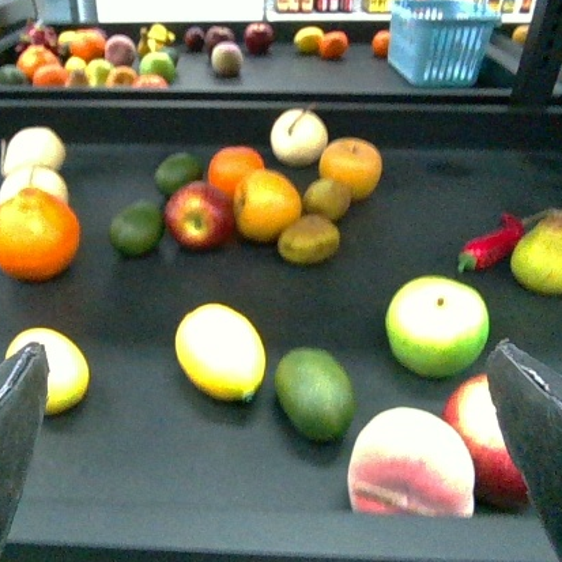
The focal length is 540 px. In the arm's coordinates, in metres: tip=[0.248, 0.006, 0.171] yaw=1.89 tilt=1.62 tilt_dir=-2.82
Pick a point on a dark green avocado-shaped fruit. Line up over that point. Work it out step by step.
Dark green avocado-shaped fruit: at (315, 391)
Going straight down, the gripper lands: below the picture
Offset right in the picture ~ 0.059 m
Offset up in the picture ~ 0.239 m
Picture right, in the arm's axes = (cos(yaw), sin(yaw)) = (cos(1.89), sin(1.89)) = (-0.314, 0.949)
Picture up, in the arm's axes = (-sin(yaw), cos(yaw)) = (-0.949, -0.314)
Move = offset right * picture right + offset up * picture up = 0.059 * (-0.314, 0.949) + 0.239 * (-0.949, -0.314) = (-0.245, -0.019) m
New position = tip + move = (0.248, 0.006) + (-0.245, -0.019) = (0.003, -0.013) m
Length of the move = sqrt((-0.245)**2 + (-0.019)**2) = 0.246 m
Lined up before the move (within 0.02 m)? 0.246 >= 0.02, so no
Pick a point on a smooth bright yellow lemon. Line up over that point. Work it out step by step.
Smooth bright yellow lemon: at (219, 350)
Going straight down, the gripper lands: below the picture
Offset right in the picture ~ -0.015 m
Offset up in the picture ~ 0.278 m
Picture right, in the arm's axes = (cos(yaw), sin(yaw)) = (cos(1.89), sin(1.89)) = (-0.314, 0.949)
Picture up, in the arm's axes = (-sin(yaw), cos(yaw)) = (-0.949, -0.314)
Move = offset right * picture right + offset up * picture up = -0.015 * (-0.314, 0.949) + 0.278 * (-0.949, -0.314) = (-0.259, -0.102) m
New position = tip + move = (0.248, 0.006) + (-0.259, -0.102) = (-0.011, -0.096) m
Length of the move = sqrt((-0.259)**2 + (-0.102)**2) = 0.278 m
Lined up before the move (within 0.02 m)? 0.278 >= 0.02, so no
